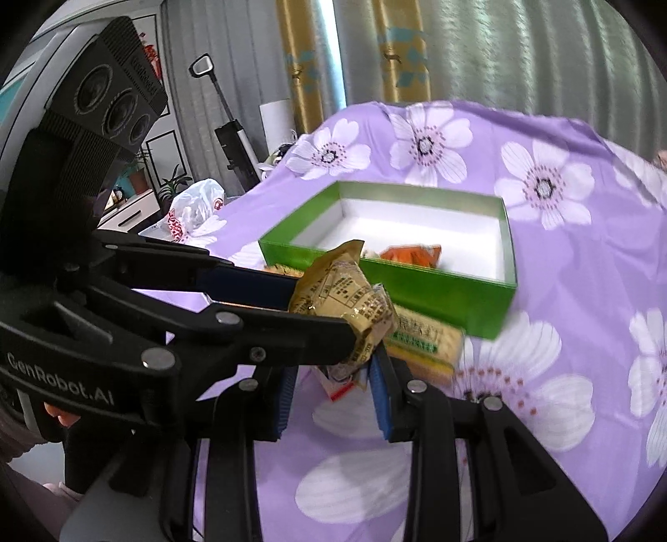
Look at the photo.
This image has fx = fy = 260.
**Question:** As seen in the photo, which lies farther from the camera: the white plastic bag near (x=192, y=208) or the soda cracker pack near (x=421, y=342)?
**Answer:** white plastic bag

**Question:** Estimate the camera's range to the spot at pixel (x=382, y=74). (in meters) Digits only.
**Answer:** 0.850

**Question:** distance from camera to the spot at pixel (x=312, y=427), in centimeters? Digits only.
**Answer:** 17.2

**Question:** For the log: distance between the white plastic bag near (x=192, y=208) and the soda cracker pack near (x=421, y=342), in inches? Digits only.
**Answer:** 34.3

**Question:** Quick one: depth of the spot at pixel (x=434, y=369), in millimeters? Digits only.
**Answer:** 181

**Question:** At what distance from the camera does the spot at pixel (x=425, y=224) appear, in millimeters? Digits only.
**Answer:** 382

